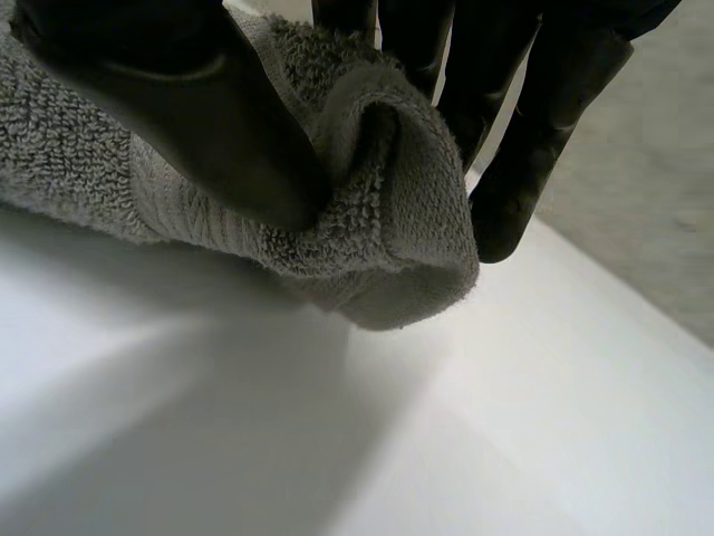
**Where along the depth axis is pixel (633, 145), counting from the camera?
1: 23.6 inches
2: 9.8 inches
3: 15.2 inches
4: 36.6 inches**
1

**Where along the depth axis is pixel (44, 518), counting from the camera?
1: 2.1 inches
2: 4.2 inches**
2

**Where along the depth axis is pixel (526, 296), counting from the camera?
1: 15.0 inches
2: 7.6 inches**
1

